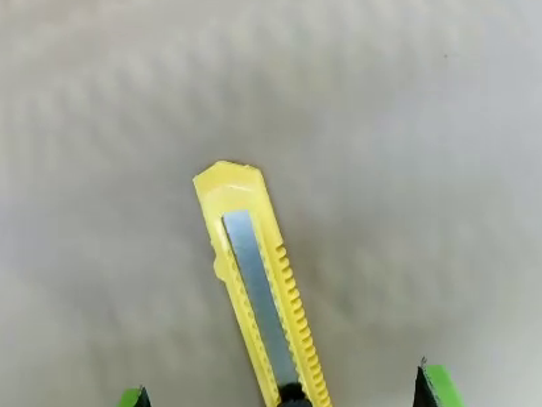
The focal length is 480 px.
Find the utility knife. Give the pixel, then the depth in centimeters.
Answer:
(269, 344), 16.4 centimeters

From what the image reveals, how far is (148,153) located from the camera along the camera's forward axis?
160mm

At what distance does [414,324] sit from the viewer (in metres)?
0.172

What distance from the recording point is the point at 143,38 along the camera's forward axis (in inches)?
5.99

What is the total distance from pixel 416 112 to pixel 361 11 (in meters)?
0.039

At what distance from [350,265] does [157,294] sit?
2.79 inches

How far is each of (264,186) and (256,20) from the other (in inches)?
2.19

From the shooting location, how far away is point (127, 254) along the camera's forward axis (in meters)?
0.167

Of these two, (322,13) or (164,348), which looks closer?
(322,13)

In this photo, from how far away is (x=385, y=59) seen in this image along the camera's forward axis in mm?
154

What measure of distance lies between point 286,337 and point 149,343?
54mm

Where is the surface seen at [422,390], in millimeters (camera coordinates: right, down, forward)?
(47, 56, 133)

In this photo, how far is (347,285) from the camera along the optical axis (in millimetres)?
169

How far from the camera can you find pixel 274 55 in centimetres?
15.3

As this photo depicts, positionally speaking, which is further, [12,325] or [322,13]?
[12,325]

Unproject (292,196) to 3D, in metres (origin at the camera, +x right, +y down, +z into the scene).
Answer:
(0.007, -0.002, 0.163)

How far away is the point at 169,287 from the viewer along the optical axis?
0.556ft
